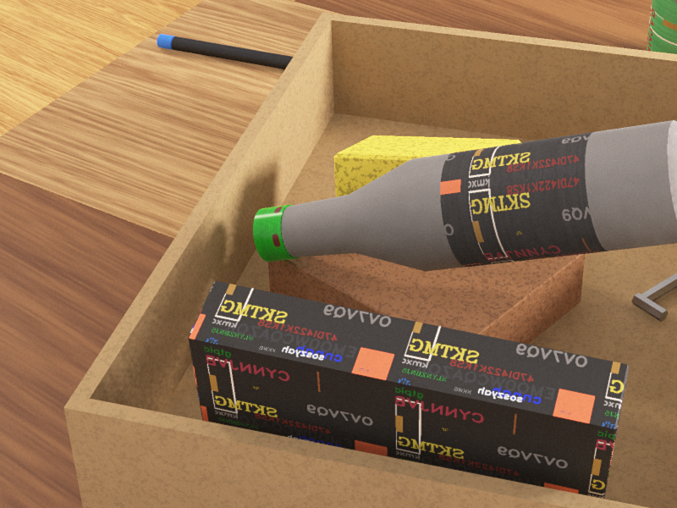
Prompt: Depth estimate for the bottle at 496,204, please. No need to be exact. Tell me briefly.
Response: Around 71 centimetres.

Prompt: Where along the depth axis is the pen at 223,51, counting from the camera? No need to be exact. Tell me briefly.
Response: Approximately 106 centimetres.

Prompt: Next: the surface at 311,419 or the surface at 195,103, which is closer to the camera? Tell me briefly.
Response: The surface at 311,419, by the look of it.

Prompt: Depth estimate for the box at 406,389, please. No need to be exact. Tell me briefly.
Response: 61 centimetres from the camera.

Prompt: Estimate the camera's range to the surface at 111,338. No need to be exact. Tell me briefly.
Response: Close to 70 centimetres.

Prompt: Camera-to-surface at 25,35 range? No need to be exact. Tell me briefly.
Response: Somewhere near 255 centimetres.

Prompt: Between the pen at 223,51 and the bottle at 496,204, what's the distance? No need to be exact. Tell me briefly.
Response: Approximately 41 centimetres.

Prompt: Could you work out the distance between the surface at 311,419 and the box at 406,389? No need to be exact. Answer in a sentence.
Response: I get 6 centimetres.

